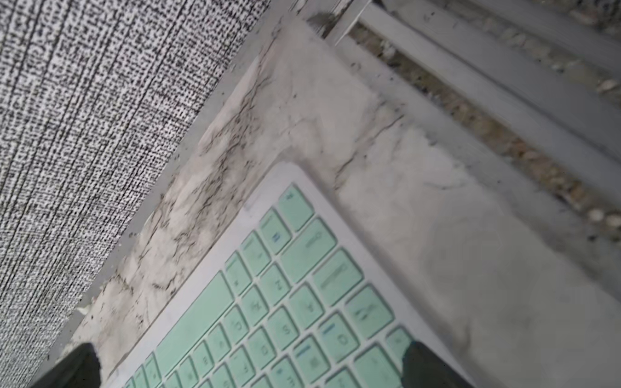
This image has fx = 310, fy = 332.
The estimated depth of the spot at pixel (437, 326) from the camera is 0.119 m.
The spot at pixel (346, 320) lies at a distance from the spot at pixel (58, 165) of about 0.194 m.
Along the camera's viewing axis, the spot at pixel (393, 116) is 0.140 m out.
In camera coordinates, the spot at pixel (332, 48) has a depth of 0.164 m.
The picture puts the spot at pixel (23, 335) at a depth of 0.265 m.
Comparing how far the spot at pixel (346, 320) and the spot at pixel (58, 165) are from the camera, the nearer is the spot at pixel (346, 320).
From the spot at pixel (468, 200) to the spot at pixel (393, 116) it is 0.043 m.
The spot at pixel (468, 200) has a depth from the camera of 0.121 m.
